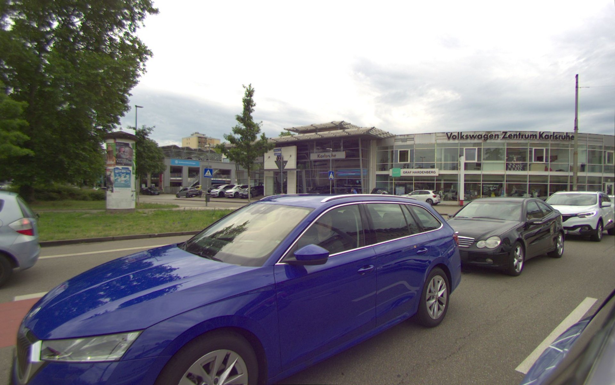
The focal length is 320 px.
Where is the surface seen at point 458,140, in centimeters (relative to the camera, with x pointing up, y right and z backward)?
(472, 1586, -3256)

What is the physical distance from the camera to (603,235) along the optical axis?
435 inches

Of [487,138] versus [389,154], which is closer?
[487,138]

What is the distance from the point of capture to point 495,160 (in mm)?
31816

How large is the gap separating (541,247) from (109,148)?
18.6 metres

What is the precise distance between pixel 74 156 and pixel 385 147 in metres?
30.4

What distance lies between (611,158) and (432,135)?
18368mm

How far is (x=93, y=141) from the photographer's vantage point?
2487 cm

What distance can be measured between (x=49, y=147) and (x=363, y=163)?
29219 millimetres

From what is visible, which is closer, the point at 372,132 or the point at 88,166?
the point at 88,166

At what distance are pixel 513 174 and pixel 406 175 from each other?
33.9 feet

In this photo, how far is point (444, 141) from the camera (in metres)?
33.0

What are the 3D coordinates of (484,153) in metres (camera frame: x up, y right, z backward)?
(3.78, 20.05, -35.19)

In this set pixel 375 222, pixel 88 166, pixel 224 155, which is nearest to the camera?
pixel 375 222

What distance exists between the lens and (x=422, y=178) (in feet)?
126

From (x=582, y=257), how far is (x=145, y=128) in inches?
1007

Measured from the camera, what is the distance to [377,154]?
121 feet

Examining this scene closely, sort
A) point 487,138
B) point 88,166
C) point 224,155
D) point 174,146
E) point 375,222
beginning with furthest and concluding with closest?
point 174,146 → point 487,138 → point 88,166 → point 224,155 → point 375,222

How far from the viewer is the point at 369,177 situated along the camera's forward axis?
122ft

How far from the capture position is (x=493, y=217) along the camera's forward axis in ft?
25.6

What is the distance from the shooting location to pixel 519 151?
3225 cm

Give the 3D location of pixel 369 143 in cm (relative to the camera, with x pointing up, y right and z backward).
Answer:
(507, 773, -3709)

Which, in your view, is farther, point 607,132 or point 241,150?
point 607,132
